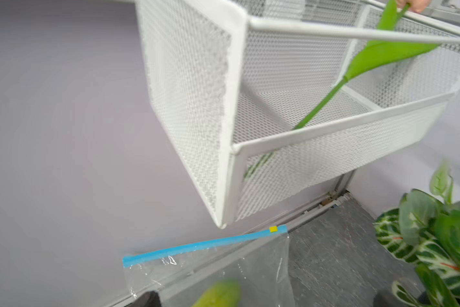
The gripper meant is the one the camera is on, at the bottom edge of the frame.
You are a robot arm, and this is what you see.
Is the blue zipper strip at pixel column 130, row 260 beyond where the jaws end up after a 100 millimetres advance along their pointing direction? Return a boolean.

true

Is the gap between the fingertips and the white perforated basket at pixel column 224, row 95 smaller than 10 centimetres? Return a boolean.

true

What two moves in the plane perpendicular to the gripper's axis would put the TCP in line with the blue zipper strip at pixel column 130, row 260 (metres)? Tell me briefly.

Go 0.207 metres left and 0.173 metres down.

